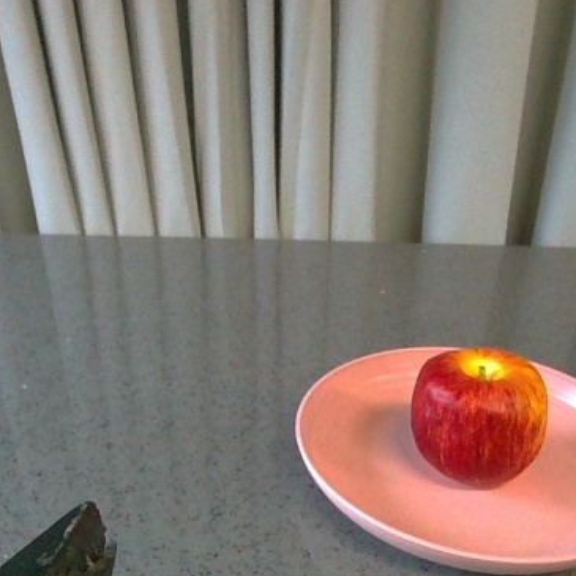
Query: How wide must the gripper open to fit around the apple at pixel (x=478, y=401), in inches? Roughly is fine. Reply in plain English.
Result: Measured across, the apple at pixel (x=478, y=401) comes to 3 in.
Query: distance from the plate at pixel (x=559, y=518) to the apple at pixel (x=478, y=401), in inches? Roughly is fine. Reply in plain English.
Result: As the crow flies, the plate at pixel (x=559, y=518) to the apple at pixel (x=478, y=401) is 3 in.
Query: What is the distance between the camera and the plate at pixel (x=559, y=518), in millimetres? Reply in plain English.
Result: From where the picture was taken, the plate at pixel (x=559, y=518) is about 316 mm away.
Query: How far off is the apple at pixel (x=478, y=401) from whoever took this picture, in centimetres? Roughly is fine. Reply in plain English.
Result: Relative to the camera, the apple at pixel (x=478, y=401) sits at a depth of 30 cm.
